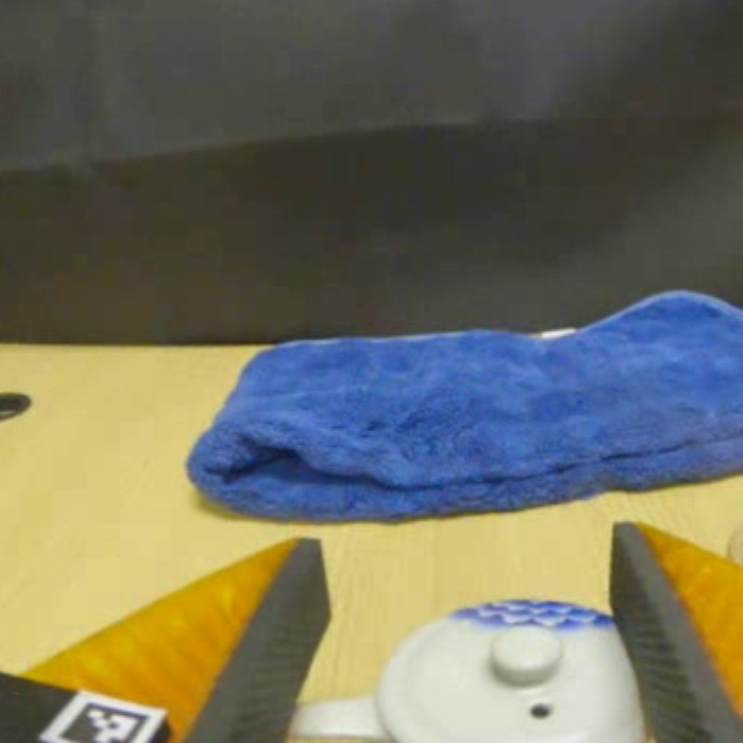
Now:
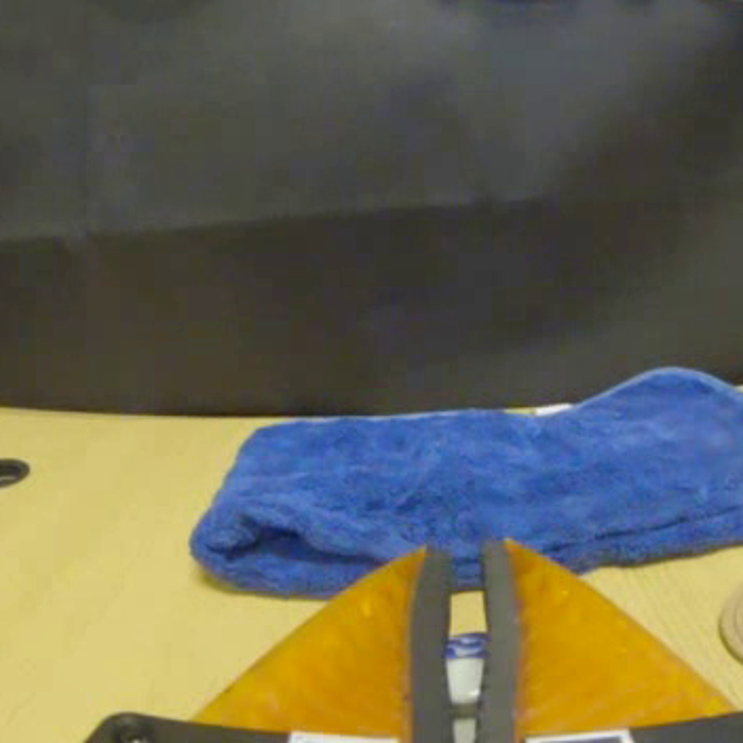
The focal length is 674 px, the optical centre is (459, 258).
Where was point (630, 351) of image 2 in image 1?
[638, 278]
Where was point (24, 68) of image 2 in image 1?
[28, 4]
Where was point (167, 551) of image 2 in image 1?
[164, 475]
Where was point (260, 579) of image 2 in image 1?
[257, 501]
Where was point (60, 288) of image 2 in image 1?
[64, 220]
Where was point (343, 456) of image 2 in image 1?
[345, 377]
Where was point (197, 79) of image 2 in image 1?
[201, 7]
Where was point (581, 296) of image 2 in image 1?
[589, 223]
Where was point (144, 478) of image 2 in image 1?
[146, 404]
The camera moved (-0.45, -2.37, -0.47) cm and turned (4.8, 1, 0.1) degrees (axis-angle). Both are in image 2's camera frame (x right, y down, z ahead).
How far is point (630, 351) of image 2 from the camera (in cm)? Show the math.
Same point in image 1: (638, 278)
Lens distortion: too large to triangulate
Depth ≈ 57.8 cm
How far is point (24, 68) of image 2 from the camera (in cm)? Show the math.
Same point in image 1: (28, 4)
Lens distortion: too large to triangulate
Depth ≈ 49.1 cm
